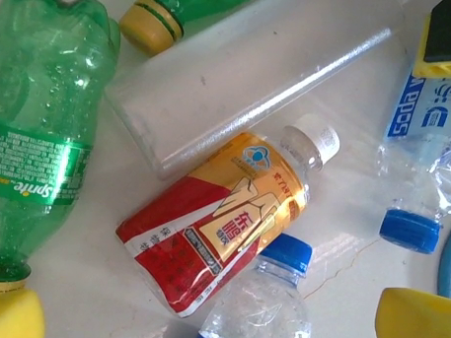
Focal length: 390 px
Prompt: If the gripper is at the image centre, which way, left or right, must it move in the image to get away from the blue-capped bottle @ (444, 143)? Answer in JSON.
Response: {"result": "left"}

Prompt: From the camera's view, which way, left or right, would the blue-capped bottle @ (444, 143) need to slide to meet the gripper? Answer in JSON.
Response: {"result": "left"}

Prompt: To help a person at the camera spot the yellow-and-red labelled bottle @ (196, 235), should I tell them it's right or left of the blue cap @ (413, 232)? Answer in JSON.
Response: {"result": "left"}

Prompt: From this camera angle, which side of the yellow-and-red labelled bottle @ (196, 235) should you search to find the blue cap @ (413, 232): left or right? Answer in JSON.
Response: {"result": "right"}

